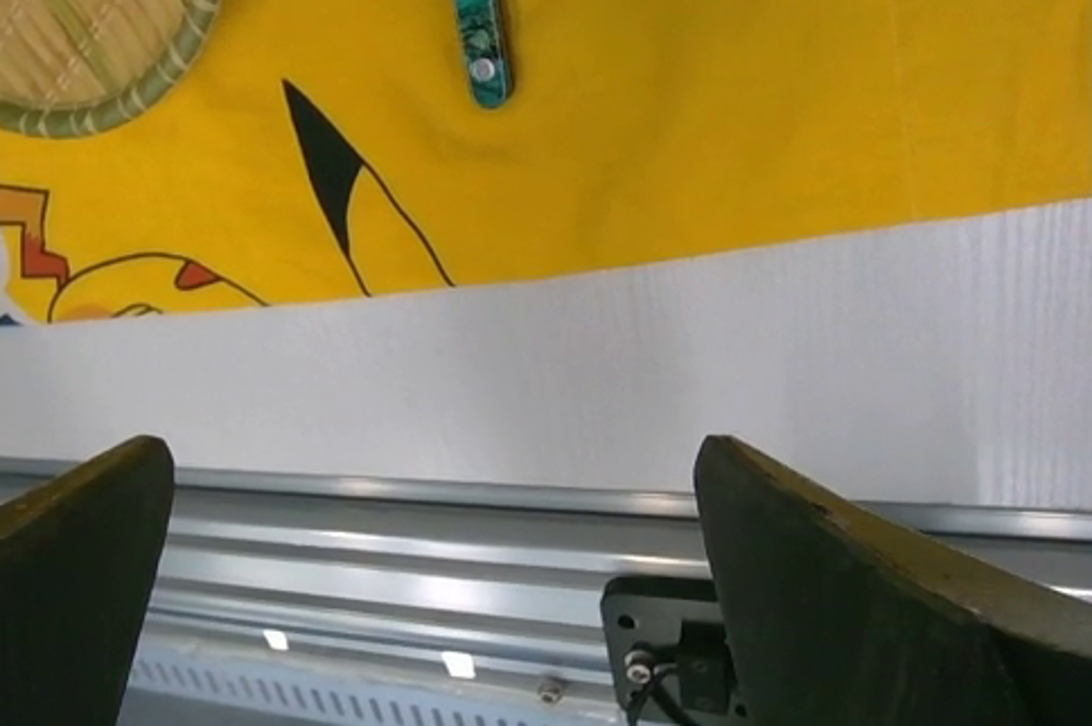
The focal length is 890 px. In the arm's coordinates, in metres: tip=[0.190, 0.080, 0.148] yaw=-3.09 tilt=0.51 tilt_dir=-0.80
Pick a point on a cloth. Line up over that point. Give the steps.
Cloth: at (802, 3)
Going straight down, the gripper lands at: (598, 189)
Offset right in the image ≈ 0.048 m
Offset up in the image ≈ 0.057 m
Image right, in the arm's axes = (cos(yaw), sin(yaw)) = (cos(-3.09), sin(-3.09)) = (-0.999, -0.052)
Image up, in the arm's axes = (-sin(yaw), cos(yaw)) = (0.052, -0.999)
Move = offset right × image right + offset up × image up = 0.048 × (-0.999, -0.052) + 0.057 × (0.052, -0.999) = (-0.045, -0.059) m
Target = tip + move = (0.190, 0.080) + (-0.045, -0.059) = (0.145, 0.021) m
Length of the move = √((-0.045)² + (-0.059)²) = 0.074 m
Lined up before moving (within 0.02 m)? 0.074 ≥ 0.02, so no
